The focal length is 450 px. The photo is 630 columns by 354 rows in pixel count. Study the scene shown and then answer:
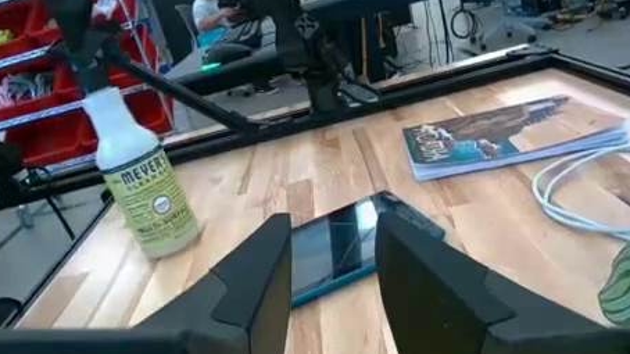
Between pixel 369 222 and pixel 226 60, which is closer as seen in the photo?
pixel 369 222

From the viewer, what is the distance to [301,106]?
0.848 metres

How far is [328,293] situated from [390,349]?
81mm

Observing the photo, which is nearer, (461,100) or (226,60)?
(461,100)

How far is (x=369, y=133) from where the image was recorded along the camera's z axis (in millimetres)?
696

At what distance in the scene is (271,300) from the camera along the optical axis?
69mm

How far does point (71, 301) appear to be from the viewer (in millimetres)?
465

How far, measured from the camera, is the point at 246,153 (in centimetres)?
75.6

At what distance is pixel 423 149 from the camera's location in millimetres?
576

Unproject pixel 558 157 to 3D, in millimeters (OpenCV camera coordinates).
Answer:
(256, -21, 485)

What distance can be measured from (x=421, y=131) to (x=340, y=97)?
0.675 feet

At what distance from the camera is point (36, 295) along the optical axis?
494 millimetres

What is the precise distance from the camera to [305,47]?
2.265 ft

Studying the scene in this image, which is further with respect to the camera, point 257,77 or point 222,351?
point 257,77

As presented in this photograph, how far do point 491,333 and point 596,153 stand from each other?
48.5 centimetres

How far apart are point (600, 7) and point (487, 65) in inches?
164.49

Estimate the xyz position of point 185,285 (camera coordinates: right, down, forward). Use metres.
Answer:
(-0.128, 0.106, 0.443)

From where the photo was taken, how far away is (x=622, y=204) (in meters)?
0.390

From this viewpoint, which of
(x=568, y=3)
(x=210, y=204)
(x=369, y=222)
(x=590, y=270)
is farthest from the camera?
(x=568, y=3)

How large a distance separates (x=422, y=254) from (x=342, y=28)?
1.246 m

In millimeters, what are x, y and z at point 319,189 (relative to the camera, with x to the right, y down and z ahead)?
(5, 15, 569)

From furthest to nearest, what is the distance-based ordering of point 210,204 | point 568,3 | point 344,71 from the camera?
point 568,3 > point 344,71 > point 210,204

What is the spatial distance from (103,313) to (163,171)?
15.1 cm
